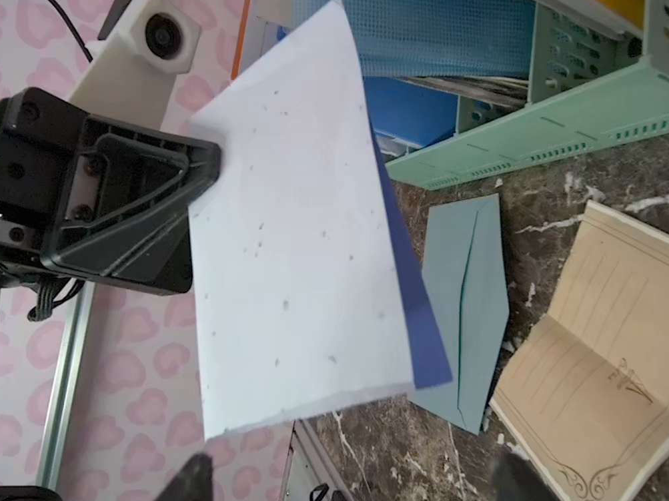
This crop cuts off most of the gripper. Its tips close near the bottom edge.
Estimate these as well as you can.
At what distance from the camera does the envelope at (463, 272) appear? -> around 48.1 centimetres
Which way must you shift to be aligned with the sheet at (610, 383): left or right? -> right
Sideways adjustment for the envelope at (463, 272)? -> 11.9 centimetres right
